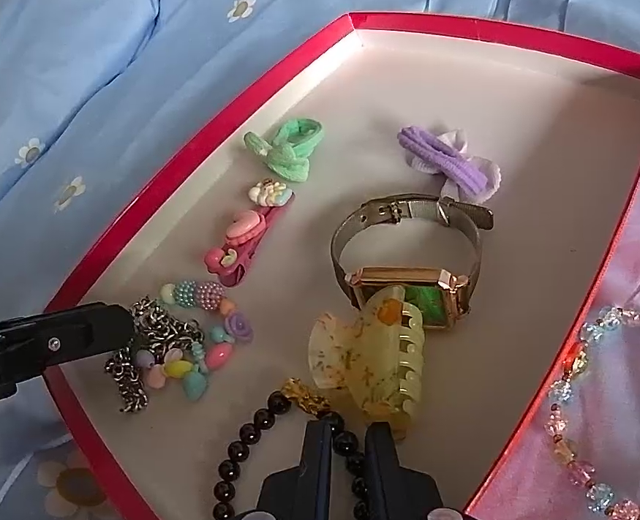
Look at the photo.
Q1. Estimate the camera's range to the red box at x=584, y=170. Roughly is fine.
A1. It's 16 centimetres away.

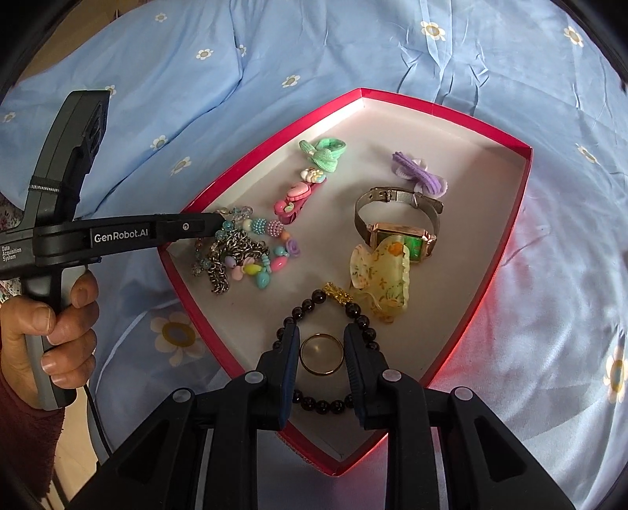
Q2. Estimate the camera's range to the watch at x=398, y=231. Roughly is fine.
A2. It's 13 centimetres away.

